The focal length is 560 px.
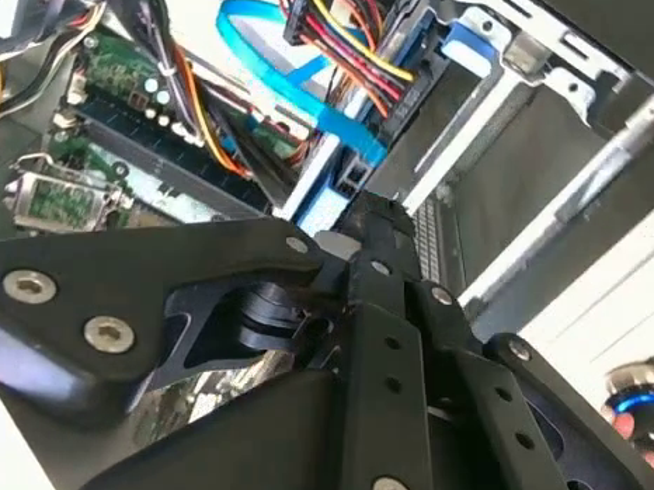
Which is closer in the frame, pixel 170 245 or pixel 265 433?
pixel 265 433

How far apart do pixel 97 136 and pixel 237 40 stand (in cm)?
20.4

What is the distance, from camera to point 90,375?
2.69 inches

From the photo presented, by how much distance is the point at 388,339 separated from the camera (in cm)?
9.6

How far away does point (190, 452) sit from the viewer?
0.221 ft

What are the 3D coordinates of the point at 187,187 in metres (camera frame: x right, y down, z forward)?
(-0.093, -0.038, 0.373)

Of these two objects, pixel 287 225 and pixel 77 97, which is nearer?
pixel 287 225

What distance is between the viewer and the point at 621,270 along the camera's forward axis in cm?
39.8

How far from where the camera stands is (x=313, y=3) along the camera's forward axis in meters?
0.19

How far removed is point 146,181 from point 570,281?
0.955ft

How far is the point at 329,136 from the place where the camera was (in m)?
0.22

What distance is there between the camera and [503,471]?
7.9cm

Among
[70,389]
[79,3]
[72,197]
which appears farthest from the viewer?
[72,197]

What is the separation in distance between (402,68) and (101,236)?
13.6 centimetres

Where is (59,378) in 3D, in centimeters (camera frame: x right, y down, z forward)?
(-3.3, 1.6, 6.8)

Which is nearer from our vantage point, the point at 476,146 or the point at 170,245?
the point at 170,245

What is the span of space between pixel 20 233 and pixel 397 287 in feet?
1.32

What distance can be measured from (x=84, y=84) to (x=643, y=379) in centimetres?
46.3

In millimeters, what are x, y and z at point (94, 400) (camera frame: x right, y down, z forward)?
(-29, 20, 70)

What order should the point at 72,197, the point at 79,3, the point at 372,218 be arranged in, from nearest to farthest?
the point at 372,218 → the point at 79,3 → the point at 72,197

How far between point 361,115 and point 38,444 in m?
0.17

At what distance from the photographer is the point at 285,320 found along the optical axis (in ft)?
0.37

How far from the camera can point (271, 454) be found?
0.237 feet
